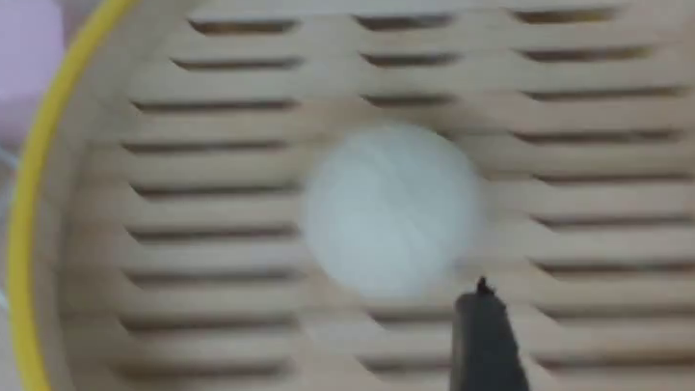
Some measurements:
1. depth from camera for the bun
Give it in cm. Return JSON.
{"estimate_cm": 22.7}
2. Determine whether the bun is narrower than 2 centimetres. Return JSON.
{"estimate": false}
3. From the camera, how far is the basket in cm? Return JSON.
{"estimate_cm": 23.5}
